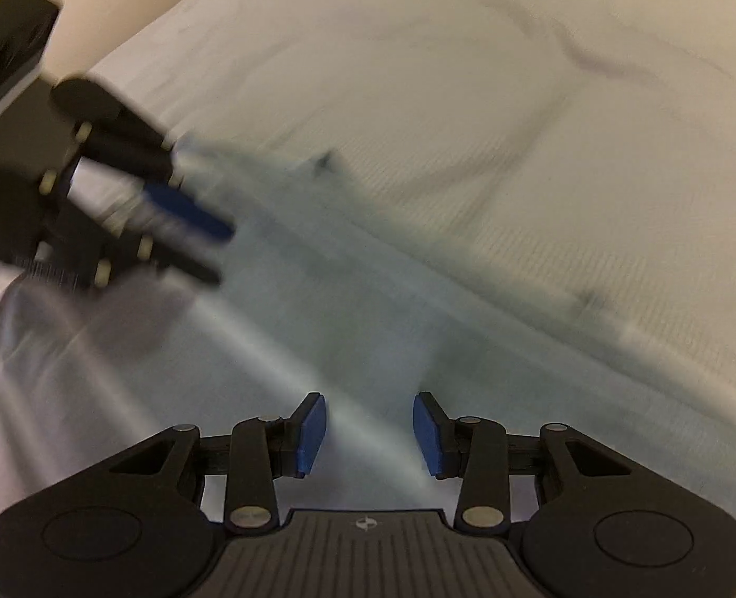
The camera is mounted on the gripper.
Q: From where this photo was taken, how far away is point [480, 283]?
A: 0.168 m.
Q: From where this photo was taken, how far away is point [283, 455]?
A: 0.090 m.
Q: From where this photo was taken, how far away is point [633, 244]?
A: 0.147 m.
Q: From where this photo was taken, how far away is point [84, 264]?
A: 0.140 m.
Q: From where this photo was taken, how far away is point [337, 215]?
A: 0.210 m.
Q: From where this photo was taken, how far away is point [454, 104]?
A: 0.216 m.
